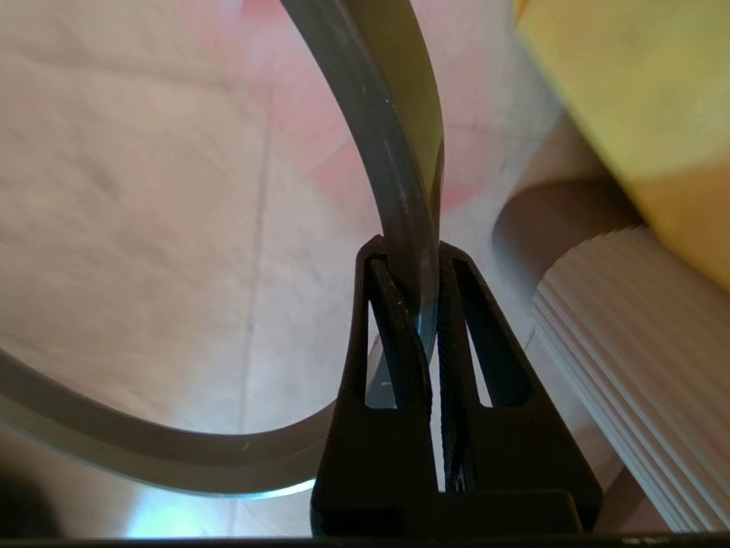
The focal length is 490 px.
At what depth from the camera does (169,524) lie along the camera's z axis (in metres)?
0.59

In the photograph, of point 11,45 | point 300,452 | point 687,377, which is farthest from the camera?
point 11,45

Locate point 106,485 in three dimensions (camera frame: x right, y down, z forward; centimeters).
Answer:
(-28.2, 23.1, 53.6)

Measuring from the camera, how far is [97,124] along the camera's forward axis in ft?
1.15

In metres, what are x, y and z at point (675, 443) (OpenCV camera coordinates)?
(0.160, 0.087, 0.243)

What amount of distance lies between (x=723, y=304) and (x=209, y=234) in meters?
0.37

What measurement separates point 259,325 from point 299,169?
157 millimetres

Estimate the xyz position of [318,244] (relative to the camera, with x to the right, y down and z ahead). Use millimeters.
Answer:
(-41, -26, 437)

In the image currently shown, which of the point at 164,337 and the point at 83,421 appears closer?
the point at 83,421

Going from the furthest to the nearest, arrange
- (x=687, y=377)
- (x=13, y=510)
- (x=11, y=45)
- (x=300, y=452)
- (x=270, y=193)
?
(x=13, y=510), (x=270, y=193), (x=11, y=45), (x=687, y=377), (x=300, y=452)

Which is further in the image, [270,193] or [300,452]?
[270,193]

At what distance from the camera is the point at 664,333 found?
27.3 cm

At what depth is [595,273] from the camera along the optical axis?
0.33 meters

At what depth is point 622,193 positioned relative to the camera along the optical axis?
405 millimetres

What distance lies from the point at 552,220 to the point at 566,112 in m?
0.09

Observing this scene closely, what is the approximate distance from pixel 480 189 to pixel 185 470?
1.070 feet

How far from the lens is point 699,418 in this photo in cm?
23.7

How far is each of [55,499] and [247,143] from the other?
45.2cm

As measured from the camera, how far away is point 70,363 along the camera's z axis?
44.9 cm

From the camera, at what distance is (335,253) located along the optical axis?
443 mm

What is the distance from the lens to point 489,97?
37.5 cm

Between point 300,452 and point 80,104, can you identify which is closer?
point 300,452

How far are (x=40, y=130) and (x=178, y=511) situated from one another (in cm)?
44.9
